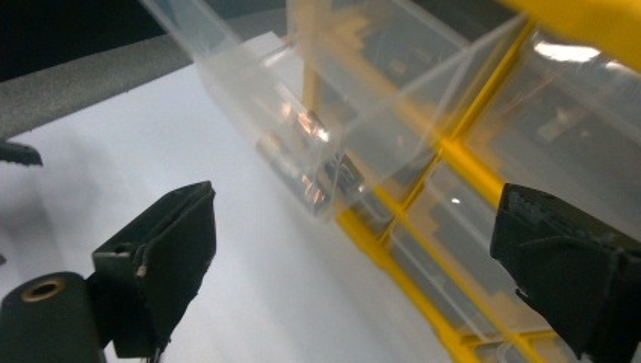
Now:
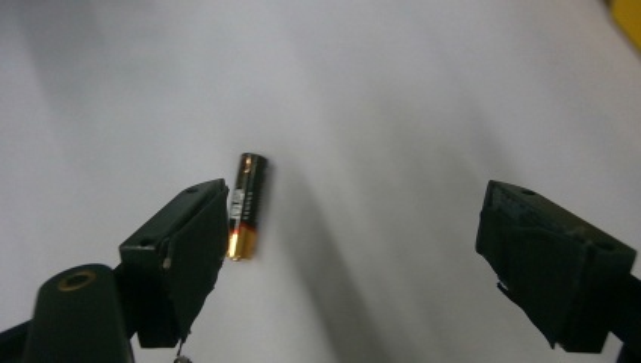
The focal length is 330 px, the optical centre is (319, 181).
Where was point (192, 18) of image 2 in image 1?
hidden
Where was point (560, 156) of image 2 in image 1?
[313, 297]
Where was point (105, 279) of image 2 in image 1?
on the gripper
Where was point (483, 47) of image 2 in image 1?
[274, 244]
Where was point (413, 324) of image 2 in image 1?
out of view
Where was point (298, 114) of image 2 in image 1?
hidden
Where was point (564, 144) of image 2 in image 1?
[315, 290]
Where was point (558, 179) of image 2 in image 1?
[313, 310]
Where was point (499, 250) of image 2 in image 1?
on the gripper
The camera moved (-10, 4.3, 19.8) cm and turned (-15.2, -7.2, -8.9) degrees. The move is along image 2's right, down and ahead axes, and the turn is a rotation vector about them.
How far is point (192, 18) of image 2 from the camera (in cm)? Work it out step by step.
Same point in image 1: hidden, so can't triangulate
Estimated depth ≈ 19.1 cm
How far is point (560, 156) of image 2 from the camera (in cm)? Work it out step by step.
Same point in image 1: (313, 297)
Lens distortion: small
Without the rotation = (313, 297) rotated by (15.2, 7.2, 8.9) degrees = (343, 206)
Shift in x = 343 - 560 = -217 px
Pixels from centre = 343 - 319 = 24 px
Depth = (focal length * move right - pixels from centre * move ahead) / shift = (330 * (-10) - 24 * 19.8) / (-217) = (-3300 - 475.2) / (-217) = -3775.2 / (-217) = 17.4 cm
